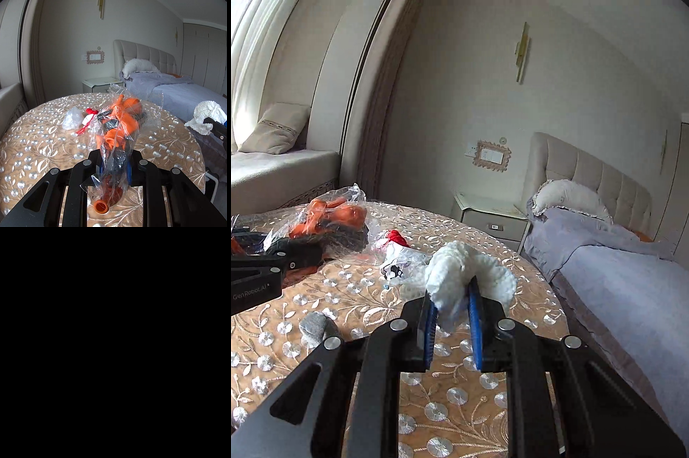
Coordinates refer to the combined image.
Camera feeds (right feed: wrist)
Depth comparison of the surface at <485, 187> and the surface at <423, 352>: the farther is the surface at <485, 187>.
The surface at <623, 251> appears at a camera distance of 104.7 centimeters.
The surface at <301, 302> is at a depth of 24.7 centimeters.
